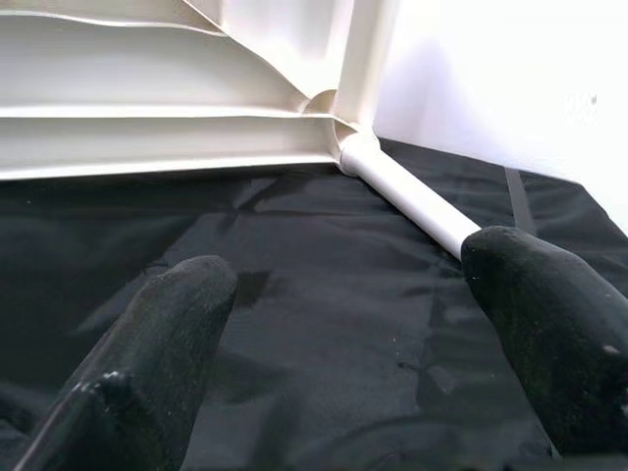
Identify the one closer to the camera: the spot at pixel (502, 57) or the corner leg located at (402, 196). corner leg located at (402, 196)
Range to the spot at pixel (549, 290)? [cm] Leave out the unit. 7.1
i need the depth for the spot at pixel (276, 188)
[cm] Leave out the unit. 40.0
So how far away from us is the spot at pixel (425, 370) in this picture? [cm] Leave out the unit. 23.1
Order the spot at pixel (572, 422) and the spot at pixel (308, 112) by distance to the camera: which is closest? spot at pixel (572, 422)
